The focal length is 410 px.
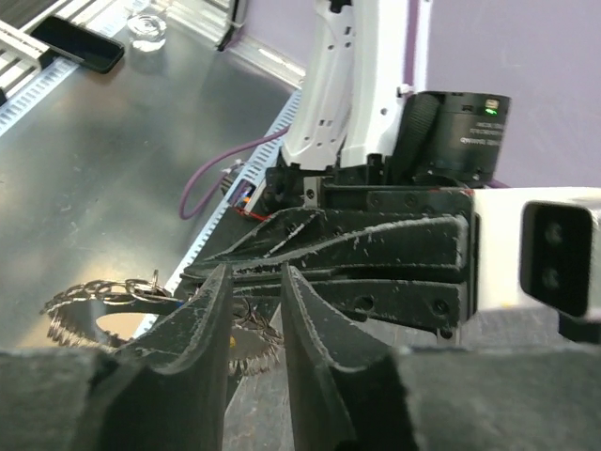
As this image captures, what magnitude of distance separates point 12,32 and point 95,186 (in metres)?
0.318

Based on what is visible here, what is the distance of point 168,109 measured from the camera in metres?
0.684

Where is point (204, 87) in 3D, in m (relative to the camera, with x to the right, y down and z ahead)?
(-0.177, -0.252, 0.728)

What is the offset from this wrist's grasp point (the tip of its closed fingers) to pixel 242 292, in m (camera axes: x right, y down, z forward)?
(-0.010, 0.012, 0.033)

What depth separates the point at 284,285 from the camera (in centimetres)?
13.7

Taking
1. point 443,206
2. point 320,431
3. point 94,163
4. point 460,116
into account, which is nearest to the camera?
point 320,431

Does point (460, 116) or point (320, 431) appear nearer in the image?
point (320, 431)

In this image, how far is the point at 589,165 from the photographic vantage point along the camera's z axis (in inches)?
29.85

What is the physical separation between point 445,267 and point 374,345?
11.1 centimetres

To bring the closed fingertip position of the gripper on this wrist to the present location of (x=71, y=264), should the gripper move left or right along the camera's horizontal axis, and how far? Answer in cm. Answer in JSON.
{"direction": "left", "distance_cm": 29.9}

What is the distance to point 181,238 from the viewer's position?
1.950 ft

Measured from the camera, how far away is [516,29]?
629mm

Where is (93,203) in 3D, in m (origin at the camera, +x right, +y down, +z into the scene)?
(-0.308, -0.033, 0.574)

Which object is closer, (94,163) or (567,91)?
(94,163)

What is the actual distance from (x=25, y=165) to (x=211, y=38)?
1.401 ft

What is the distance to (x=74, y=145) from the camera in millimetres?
603

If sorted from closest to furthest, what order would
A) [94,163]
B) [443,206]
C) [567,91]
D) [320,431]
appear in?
[320,431], [443,206], [94,163], [567,91]

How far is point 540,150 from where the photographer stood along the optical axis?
2.523ft

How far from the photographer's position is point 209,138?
26.98 inches

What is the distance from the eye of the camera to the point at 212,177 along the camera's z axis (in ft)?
2.148

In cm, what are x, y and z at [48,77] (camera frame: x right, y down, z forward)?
(-42.3, -24.9, 63.8)

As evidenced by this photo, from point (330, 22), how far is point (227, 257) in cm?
32.2

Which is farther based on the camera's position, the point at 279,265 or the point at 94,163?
the point at 94,163

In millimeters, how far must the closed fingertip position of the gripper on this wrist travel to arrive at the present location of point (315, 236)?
73

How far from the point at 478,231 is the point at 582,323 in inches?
2.00

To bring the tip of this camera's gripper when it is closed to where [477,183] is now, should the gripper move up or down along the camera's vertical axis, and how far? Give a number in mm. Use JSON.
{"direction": "up", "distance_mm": 44}

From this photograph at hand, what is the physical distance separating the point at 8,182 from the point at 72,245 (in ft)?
0.452
